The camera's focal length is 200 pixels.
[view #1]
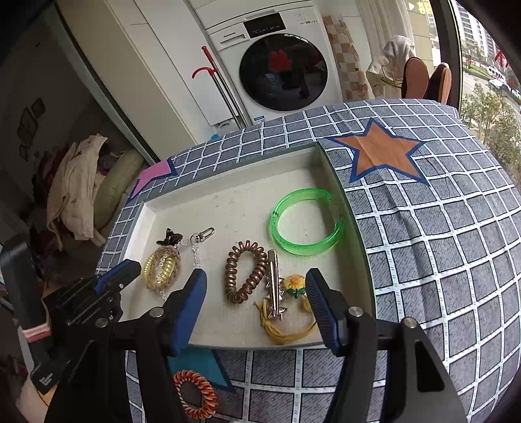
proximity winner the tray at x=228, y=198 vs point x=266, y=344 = point x=266, y=344
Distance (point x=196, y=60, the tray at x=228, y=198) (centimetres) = 108
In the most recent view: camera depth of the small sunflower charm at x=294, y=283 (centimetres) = 16
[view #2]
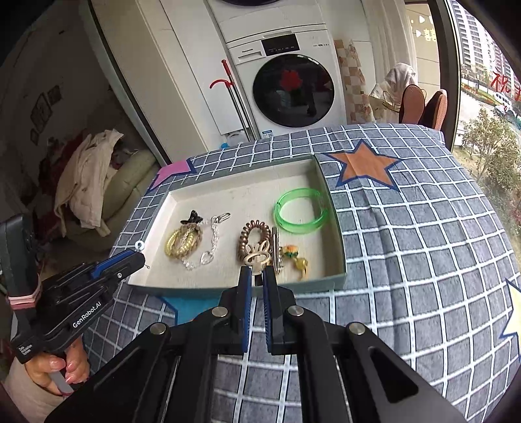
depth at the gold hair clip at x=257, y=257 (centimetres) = 24
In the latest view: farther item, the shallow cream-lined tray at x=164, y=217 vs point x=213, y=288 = shallow cream-lined tray at x=164, y=217
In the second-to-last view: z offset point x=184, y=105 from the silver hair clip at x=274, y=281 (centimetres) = 75
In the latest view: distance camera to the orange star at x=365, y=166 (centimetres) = 30
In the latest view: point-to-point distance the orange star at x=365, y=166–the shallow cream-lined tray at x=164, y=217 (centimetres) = 38
